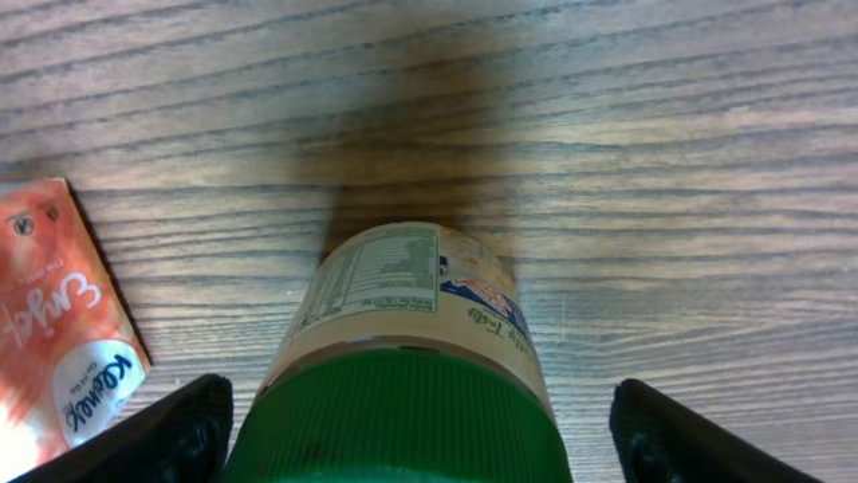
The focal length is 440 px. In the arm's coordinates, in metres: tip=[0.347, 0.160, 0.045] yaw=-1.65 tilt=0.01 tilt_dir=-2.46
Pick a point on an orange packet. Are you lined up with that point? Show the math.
Orange packet: at (60, 315)
Where the gripper would land: (424, 281)
Offset right in the picture ~ -0.105 m
Offset up in the picture ~ -0.001 m
Picture right, in the arm's axes = (cos(yaw), sin(yaw)) = (cos(-1.65), sin(-1.65)) = (-0.079, -0.997)
Picture up, in the arm's axes = (-sin(yaw), cos(yaw)) = (0.997, -0.079)
Move = offset right * picture right + offset up * picture up = -0.105 * (-0.079, -0.997) + (-0.001) * (0.997, -0.079) = (0.007, 0.105) m
New position = tip + move = (0.347, 0.160) + (0.007, 0.105) = (0.354, 0.265) m
Distance to move = sqrt(0.007**2 + 0.105**2) = 0.105 m
Lined up (within 0.02 m)? 0.105 >= 0.02, so no
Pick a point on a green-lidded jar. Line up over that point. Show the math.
Green-lidded jar: at (409, 337)
Where the gripper would land: (424, 281)
Offset right in the picture ~ -0.003 m
Offset up in the picture ~ 0.022 m (as if seen from straight overhead; perspective puts the point's pixel below the landing spot)
Picture right, in the arm's axes = (cos(yaw), sin(yaw)) = (cos(-1.65), sin(-1.65)) = (-0.079, -0.997)
Picture up, in the arm's axes = (-sin(yaw), cos(yaw)) = (0.997, -0.079)
Move = offset right * picture right + offset up * picture up = -0.003 * (-0.079, -0.997) + 0.022 * (0.997, -0.079) = (0.022, 0.001) m
New position = tip + move = (0.347, 0.160) + (0.022, 0.001) = (0.369, 0.161) m
Distance to move = sqrt(0.022**2 + 0.001**2) = 0.022 m
Already lined up (within 0.02 m)? 0.022 >= 0.02, so no
